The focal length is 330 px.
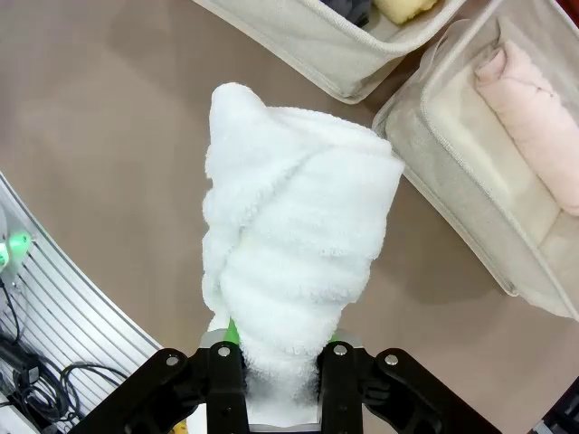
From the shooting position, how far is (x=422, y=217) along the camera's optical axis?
32.2 cm

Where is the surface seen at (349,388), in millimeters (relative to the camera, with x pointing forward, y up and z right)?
(86, -48, 17)

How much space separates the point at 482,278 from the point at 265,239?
336 mm

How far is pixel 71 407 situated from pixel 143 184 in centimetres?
56.1

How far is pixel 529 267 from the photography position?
0.790 feet

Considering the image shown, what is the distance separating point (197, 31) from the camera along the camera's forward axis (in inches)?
11.34

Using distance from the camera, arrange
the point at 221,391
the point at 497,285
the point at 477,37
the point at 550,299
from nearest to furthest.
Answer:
the point at 221,391, the point at 550,299, the point at 477,37, the point at 497,285

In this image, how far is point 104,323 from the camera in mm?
482

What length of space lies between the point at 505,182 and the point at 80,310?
661 millimetres

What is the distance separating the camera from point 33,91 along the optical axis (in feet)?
0.952

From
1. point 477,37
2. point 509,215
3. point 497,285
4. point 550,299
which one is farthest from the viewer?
point 497,285

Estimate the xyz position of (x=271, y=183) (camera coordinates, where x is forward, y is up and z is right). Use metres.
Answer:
(0.092, 0.011, -0.005)

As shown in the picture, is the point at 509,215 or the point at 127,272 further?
the point at 127,272

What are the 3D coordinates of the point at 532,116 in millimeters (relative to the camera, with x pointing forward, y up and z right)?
(274, 116, 261)

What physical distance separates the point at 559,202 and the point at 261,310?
15.91 inches

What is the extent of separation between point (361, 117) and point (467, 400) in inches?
15.53

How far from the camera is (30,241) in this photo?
458 millimetres

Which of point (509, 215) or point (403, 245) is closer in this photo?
point (509, 215)

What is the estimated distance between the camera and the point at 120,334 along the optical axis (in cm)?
48.4

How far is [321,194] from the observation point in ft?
0.297

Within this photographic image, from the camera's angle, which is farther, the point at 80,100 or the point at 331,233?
the point at 80,100

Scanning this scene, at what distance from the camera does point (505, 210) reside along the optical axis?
0.211 meters
